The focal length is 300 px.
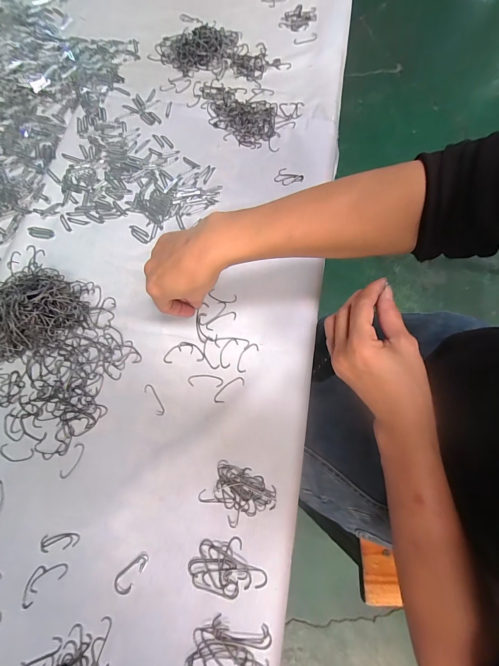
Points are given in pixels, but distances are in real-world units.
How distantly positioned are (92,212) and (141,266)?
11.8 centimetres

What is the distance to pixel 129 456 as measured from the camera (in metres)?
0.32

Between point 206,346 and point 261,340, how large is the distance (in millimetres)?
67

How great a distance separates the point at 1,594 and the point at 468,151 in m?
0.56

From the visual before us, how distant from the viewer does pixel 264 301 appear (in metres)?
0.38

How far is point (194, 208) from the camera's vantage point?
1.377 ft

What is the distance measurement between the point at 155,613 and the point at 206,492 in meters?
0.11

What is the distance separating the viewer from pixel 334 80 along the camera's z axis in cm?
50.9

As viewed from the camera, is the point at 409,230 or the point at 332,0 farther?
the point at 332,0

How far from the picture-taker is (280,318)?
367mm

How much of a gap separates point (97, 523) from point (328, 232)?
1.175 ft

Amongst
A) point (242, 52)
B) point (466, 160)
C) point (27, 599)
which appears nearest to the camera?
point (466, 160)

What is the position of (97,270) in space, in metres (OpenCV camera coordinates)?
(-0.200, -0.083, 0.390)

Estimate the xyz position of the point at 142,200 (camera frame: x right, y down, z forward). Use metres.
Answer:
(-0.153, -0.189, 0.424)

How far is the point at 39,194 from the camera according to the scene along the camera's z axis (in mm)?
424

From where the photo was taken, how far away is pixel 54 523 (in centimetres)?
30.0

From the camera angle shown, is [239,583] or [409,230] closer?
[409,230]

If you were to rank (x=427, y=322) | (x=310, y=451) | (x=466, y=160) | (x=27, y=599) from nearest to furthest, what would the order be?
(x=466, y=160), (x=27, y=599), (x=310, y=451), (x=427, y=322)

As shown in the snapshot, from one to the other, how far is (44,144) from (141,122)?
15.2cm

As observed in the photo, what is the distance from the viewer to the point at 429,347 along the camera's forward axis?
0.40 meters

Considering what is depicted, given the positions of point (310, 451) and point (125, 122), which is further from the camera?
point (125, 122)

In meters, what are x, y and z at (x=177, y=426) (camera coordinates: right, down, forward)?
(-0.080, 0.104, 0.330)

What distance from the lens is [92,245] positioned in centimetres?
40.2
